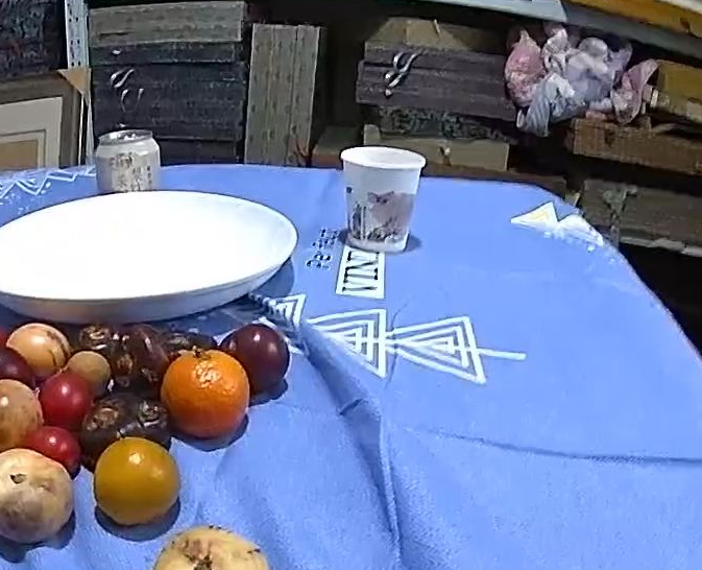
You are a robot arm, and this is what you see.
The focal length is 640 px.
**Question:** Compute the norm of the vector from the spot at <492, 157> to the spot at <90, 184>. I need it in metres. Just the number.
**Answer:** 1.06

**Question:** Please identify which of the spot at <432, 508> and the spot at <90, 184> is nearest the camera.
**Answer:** spot at <432, 508>

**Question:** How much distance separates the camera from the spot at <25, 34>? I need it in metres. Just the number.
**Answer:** 1.50

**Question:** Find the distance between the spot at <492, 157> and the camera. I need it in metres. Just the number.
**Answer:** 1.54

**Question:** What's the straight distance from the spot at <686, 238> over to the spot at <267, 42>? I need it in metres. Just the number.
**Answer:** 1.12

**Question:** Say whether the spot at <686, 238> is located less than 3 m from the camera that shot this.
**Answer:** yep

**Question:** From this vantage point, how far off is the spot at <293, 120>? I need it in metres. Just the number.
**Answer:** 1.57

